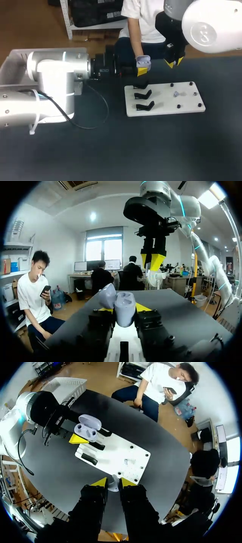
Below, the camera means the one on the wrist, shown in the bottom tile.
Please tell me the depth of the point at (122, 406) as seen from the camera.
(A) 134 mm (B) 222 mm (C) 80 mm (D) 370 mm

(D) 370 mm

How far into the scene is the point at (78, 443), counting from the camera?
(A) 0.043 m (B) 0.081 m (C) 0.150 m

(C) 0.150 m

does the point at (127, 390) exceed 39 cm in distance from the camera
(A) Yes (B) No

(A) Yes

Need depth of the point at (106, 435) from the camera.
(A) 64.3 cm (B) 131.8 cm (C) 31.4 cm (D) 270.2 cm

(C) 31.4 cm

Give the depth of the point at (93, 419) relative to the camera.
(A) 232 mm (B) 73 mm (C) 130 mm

(C) 130 mm

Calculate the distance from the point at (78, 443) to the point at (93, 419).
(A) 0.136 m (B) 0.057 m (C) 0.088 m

(B) 0.057 m

